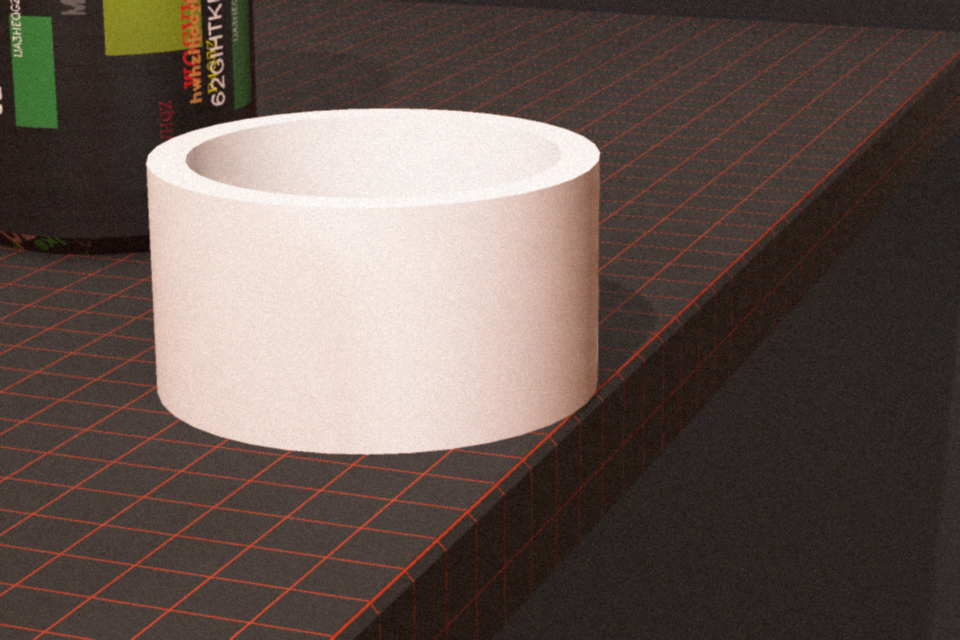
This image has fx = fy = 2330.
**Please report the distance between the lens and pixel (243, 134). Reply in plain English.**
Pixel (243, 134) is at a depth of 49.4 cm.

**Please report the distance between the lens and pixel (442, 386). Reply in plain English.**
Pixel (442, 386) is at a depth of 43.9 cm.

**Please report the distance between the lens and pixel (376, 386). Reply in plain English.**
Pixel (376, 386) is at a depth of 43.7 cm.

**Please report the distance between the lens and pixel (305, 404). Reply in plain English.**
Pixel (305, 404) is at a depth of 43.9 cm.

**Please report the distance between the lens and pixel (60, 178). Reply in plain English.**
Pixel (60, 178) is at a depth of 57.0 cm.

